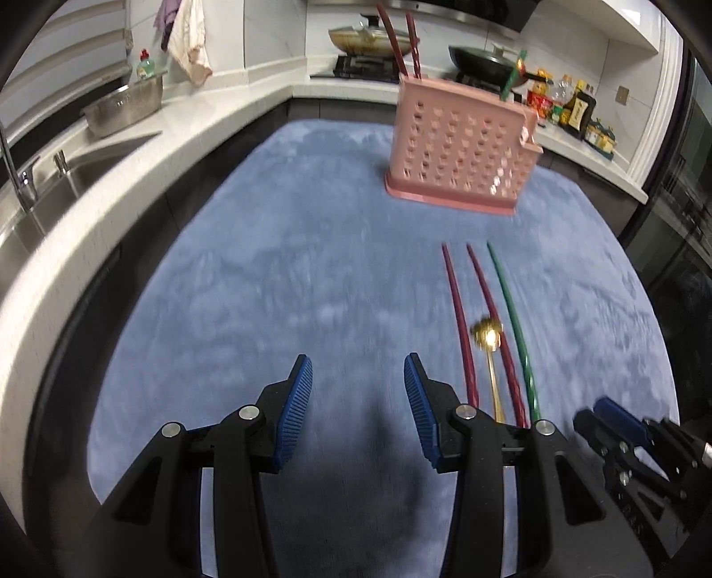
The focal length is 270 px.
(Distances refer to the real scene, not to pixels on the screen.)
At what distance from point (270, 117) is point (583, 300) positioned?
0.701m

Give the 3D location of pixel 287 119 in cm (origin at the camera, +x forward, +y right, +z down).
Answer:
(65.0, -19.7, -47.9)

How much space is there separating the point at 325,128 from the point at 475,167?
0.315 m

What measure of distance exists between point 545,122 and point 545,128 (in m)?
0.206

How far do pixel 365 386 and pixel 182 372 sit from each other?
5.50 inches

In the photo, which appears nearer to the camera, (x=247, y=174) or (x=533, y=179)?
(x=247, y=174)

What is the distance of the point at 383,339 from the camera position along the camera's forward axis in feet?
0.671

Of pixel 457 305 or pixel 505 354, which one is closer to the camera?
pixel 505 354

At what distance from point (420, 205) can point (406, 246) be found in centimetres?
8.1

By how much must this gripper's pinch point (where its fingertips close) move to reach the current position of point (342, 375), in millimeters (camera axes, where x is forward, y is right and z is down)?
(54, -10, 26)

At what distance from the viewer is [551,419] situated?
0.538 feet

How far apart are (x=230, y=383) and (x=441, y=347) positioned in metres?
0.160

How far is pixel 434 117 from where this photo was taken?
237 mm

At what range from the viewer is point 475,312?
8.82 inches

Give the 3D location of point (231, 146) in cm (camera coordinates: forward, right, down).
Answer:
(41.2, -22.9, -25.8)

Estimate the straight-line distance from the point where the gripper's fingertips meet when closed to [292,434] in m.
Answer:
0.056

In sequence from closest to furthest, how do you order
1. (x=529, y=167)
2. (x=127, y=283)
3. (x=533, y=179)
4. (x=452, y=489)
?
1. (x=452, y=489)
2. (x=127, y=283)
3. (x=529, y=167)
4. (x=533, y=179)

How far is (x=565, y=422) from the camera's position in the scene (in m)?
0.161

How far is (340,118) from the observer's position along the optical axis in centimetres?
65.0

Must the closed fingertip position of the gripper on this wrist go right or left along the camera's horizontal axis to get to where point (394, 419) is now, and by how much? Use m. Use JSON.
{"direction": "right", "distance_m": 0.026}

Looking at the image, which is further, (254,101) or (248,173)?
(254,101)

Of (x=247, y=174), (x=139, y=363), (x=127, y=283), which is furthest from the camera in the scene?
(x=247, y=174)

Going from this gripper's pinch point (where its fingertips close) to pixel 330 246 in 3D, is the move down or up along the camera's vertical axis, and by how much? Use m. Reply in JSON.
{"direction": "up", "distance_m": 0.076}

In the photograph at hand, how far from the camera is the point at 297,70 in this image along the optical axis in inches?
31.17

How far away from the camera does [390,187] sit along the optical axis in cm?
32.1

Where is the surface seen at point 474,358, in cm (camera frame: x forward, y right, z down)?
(19.8, 9.3, 5.5)

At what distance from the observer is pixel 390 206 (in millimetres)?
306
